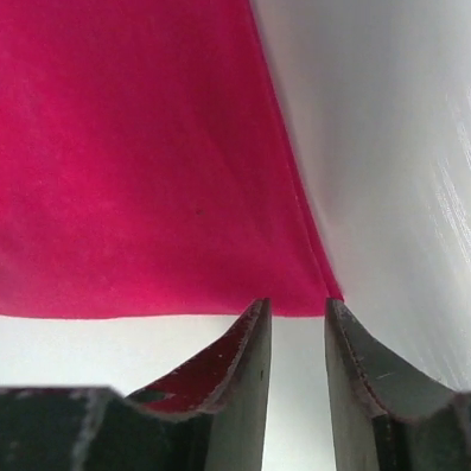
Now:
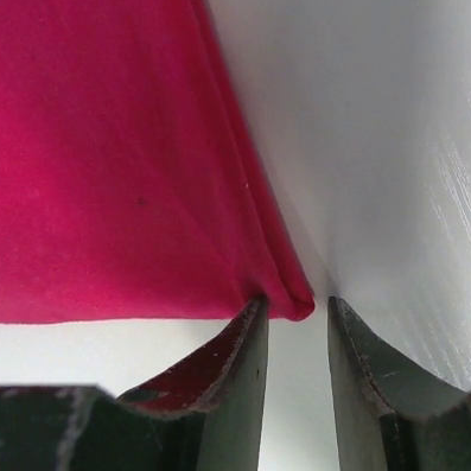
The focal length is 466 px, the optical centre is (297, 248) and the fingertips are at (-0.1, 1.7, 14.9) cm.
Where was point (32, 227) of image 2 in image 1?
[103, 233]
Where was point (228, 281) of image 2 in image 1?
[268, 280]
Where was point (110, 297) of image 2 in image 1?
[165, 294]
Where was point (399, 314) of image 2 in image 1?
[405, 318]
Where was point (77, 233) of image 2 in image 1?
[141, 238]
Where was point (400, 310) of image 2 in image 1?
[406, 313]
